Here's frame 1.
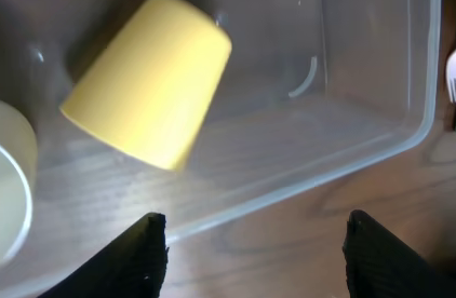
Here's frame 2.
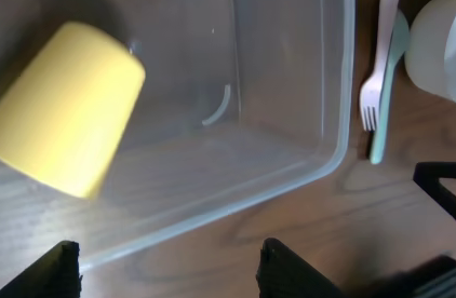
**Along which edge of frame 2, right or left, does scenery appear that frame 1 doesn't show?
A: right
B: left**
A

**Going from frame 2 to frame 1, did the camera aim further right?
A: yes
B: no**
B

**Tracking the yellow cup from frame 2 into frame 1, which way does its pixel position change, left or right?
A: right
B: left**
A

